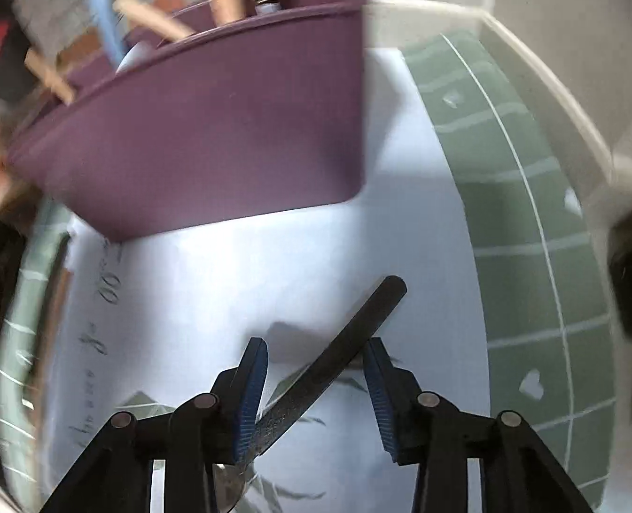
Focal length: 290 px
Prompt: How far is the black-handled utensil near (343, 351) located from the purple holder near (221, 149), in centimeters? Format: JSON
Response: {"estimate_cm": 10.2}

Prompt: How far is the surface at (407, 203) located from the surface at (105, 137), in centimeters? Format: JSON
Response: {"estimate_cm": 15.4}

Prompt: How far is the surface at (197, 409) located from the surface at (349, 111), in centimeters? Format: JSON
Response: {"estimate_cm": 11.8}

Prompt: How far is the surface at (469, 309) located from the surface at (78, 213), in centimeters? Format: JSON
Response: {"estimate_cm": 22.6}

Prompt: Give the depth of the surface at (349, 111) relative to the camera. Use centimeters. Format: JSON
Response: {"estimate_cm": 10.5}

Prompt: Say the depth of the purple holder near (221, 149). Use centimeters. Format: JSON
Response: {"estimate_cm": 11.1}

